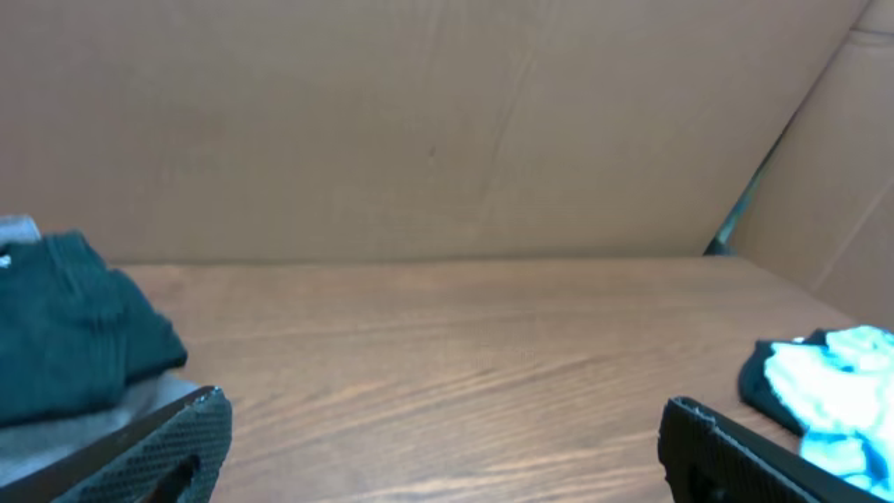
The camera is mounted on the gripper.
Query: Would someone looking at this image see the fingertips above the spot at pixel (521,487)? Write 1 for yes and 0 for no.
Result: 1
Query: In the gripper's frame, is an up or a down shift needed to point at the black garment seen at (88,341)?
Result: down
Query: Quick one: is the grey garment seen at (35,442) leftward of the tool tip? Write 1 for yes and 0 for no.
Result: 1
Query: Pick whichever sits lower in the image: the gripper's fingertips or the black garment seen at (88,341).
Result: the gripper's fingertips
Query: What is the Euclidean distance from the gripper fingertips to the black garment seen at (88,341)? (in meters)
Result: 0.295
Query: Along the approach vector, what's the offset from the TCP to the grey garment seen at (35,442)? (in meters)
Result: 0.116
